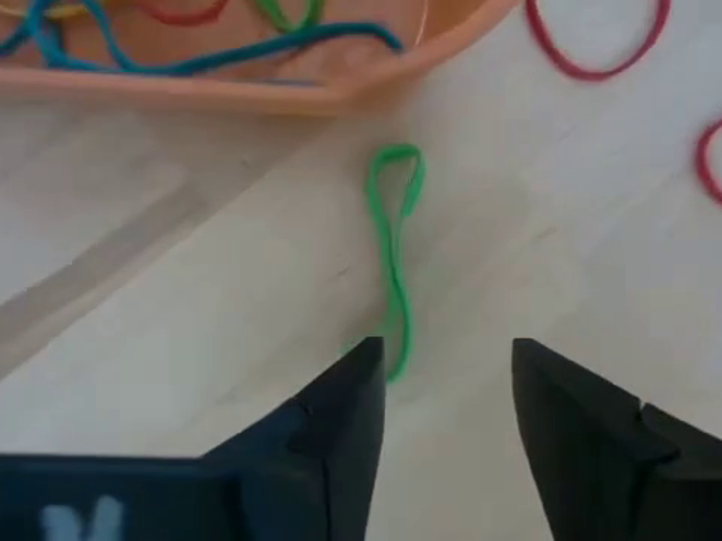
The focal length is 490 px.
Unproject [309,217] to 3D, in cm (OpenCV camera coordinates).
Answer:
(-1.6, -1.7, 15.3)

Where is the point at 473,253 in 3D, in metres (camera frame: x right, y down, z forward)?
(0.036, -0.005, 0.152)

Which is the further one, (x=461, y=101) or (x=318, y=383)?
(x=461, y=101)

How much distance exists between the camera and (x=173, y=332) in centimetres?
15.6

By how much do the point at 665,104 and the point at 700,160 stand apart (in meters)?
0.021

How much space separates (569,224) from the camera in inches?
5.95

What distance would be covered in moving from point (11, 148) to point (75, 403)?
3.19 inches

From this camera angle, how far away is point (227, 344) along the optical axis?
15.6 cm

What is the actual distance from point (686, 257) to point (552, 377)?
0.338ft

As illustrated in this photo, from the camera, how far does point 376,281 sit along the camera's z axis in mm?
153

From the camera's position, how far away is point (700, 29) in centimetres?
14.6

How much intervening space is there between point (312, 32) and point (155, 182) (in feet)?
0.216

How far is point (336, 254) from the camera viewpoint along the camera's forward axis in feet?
0.503

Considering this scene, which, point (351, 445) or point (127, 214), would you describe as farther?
point (127, 214)

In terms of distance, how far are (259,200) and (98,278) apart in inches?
2.19

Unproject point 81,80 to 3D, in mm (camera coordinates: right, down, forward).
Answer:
(-56, -38, 100)

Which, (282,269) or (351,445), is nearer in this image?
(351,445)

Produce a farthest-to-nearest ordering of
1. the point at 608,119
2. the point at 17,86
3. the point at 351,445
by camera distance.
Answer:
the point at 608,119
the point at 17,86
the point at 351,445

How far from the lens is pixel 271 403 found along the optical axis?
0.157m

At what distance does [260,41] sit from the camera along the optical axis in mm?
147

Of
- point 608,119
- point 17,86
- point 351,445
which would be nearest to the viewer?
point 351,445

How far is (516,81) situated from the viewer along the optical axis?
0.149m

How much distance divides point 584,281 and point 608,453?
0.100 m
